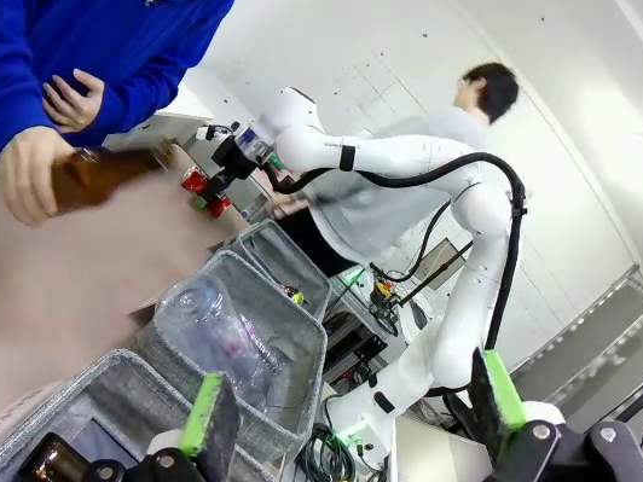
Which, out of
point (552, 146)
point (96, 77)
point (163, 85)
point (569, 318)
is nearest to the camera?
point (96, 77)

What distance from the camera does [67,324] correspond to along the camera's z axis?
0.428m

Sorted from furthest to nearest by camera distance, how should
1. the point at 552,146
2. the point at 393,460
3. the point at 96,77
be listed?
the point at 552,146 > the point at 393,460 > the point at 96,77

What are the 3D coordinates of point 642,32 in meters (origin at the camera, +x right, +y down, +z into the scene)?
(1.348, -0.905, 1.345)

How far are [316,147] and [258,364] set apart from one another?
43.5 centimetres

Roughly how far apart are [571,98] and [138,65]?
252.0 centimetres

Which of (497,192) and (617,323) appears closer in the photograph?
(497,192)

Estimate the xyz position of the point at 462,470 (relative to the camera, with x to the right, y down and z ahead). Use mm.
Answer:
(397, 648, 1078)

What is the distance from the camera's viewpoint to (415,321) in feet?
8.002

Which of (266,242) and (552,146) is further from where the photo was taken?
(552,146)

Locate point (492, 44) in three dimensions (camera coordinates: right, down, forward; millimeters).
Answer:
(1172, -1375, 2670)

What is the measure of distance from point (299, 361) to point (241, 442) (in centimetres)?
25.5

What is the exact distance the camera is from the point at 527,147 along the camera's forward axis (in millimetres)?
2805

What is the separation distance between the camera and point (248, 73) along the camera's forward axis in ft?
9.891

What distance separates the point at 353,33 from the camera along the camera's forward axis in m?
2.827

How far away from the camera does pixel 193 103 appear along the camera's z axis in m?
1.603

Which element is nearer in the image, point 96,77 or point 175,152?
point 96,77

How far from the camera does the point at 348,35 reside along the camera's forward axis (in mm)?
2839

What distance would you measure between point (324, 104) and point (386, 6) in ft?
2.743

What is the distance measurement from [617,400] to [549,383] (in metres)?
0.639

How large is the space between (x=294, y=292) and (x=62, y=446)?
2.448 ft

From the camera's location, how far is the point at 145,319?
550 mm

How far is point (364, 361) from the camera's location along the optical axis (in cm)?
215.4
